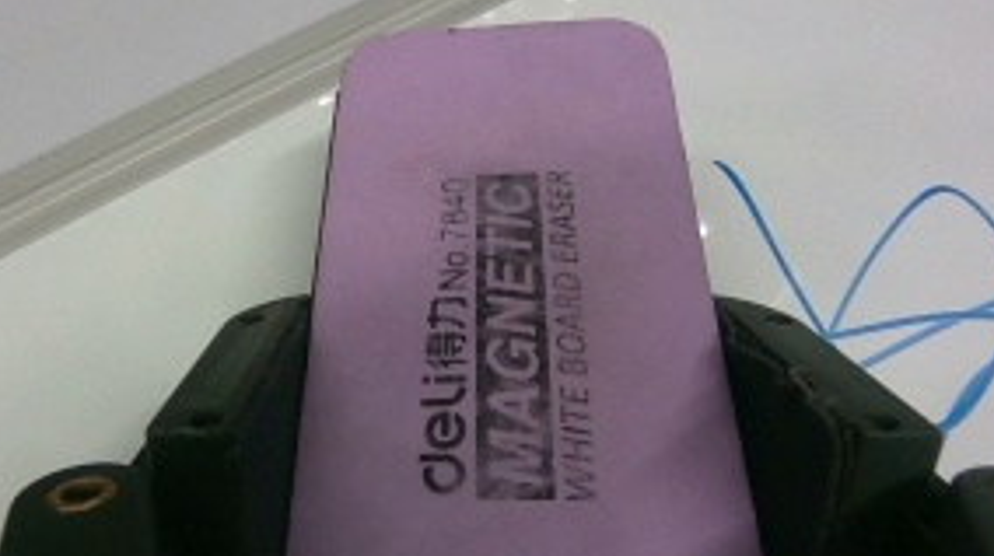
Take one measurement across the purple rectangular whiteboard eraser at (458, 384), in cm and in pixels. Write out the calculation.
Actual size ≈ 4.6 cm
Opposite edges: (306, 384), (726, 384)
Size in the image = 726 - 306 = 420 px
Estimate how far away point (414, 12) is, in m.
0.17
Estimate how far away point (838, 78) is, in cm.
15.4
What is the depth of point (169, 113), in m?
0.15
